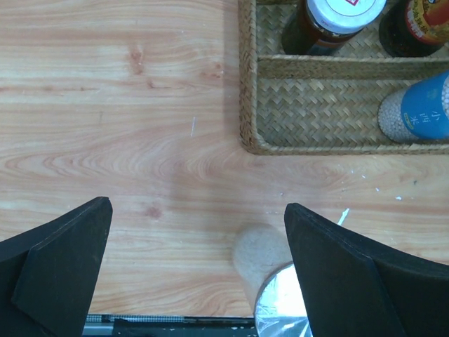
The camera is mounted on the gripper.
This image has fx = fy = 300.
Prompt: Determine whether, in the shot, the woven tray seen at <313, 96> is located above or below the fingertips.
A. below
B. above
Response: B.

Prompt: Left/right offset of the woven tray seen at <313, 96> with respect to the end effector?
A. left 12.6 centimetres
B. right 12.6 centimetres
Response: B.

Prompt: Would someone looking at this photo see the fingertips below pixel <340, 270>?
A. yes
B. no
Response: B.

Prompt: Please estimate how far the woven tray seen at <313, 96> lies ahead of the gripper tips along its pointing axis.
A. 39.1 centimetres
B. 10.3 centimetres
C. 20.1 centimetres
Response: C.

